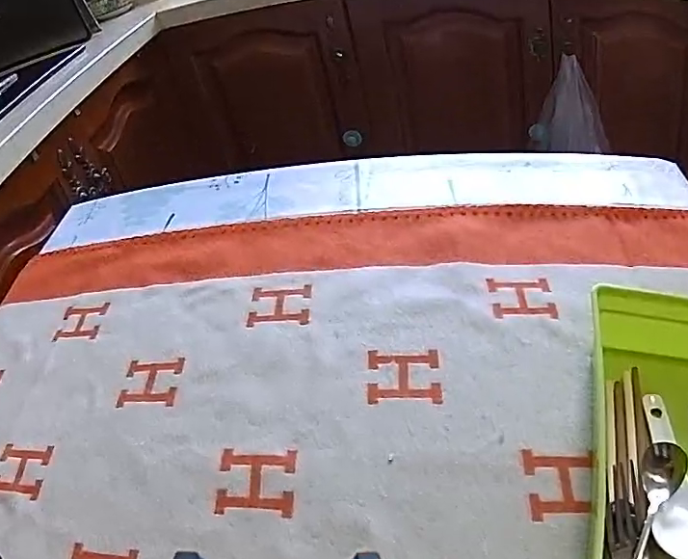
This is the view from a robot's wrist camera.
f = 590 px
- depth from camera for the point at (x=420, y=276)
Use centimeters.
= 43.7
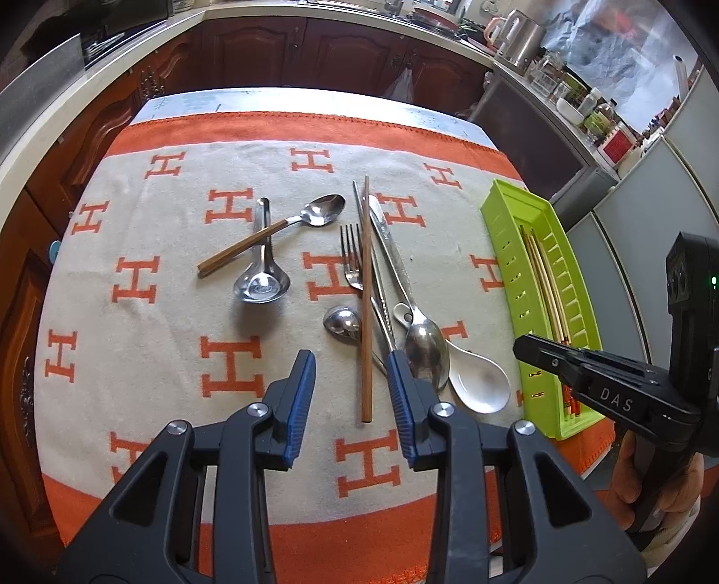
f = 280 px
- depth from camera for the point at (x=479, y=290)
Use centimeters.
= 26.2
